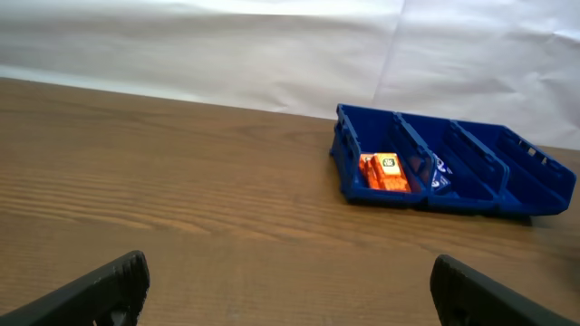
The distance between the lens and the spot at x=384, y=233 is 35.6 cm.
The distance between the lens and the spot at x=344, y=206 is 39.0 cm.
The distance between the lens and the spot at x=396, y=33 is 53.1 cm.
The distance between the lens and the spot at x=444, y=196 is 37.9 cm.
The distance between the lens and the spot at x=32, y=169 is 36.5 cm.
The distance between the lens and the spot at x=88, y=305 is 7.4 cm.
